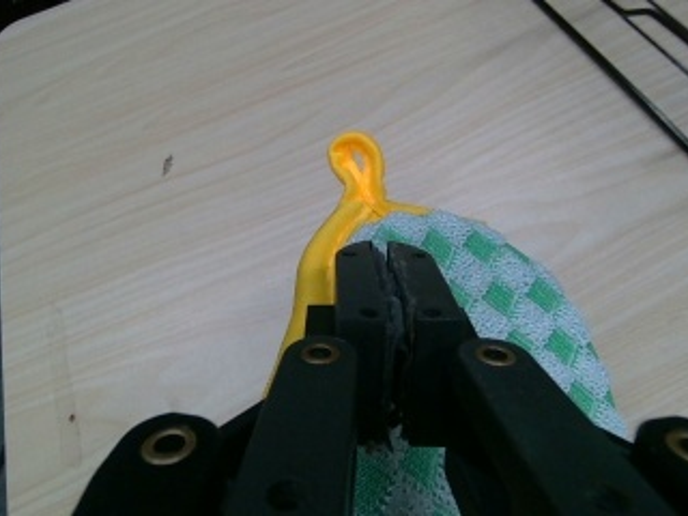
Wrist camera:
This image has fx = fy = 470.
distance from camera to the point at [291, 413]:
6.0 cm
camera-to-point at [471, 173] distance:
25.9 cm
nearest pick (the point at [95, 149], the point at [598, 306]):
the point at [598, 306]
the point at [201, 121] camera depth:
30.5 cm
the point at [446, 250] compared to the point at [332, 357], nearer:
the point at [332, 357]
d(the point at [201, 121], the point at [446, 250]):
22.3 cm
